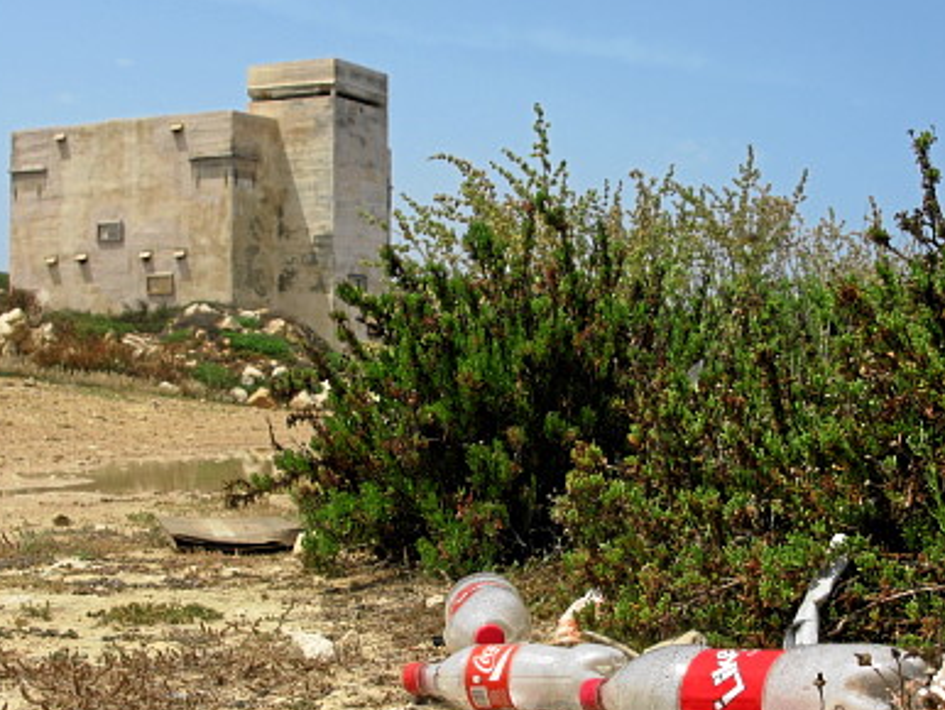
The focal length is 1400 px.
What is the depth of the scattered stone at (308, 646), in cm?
485.5
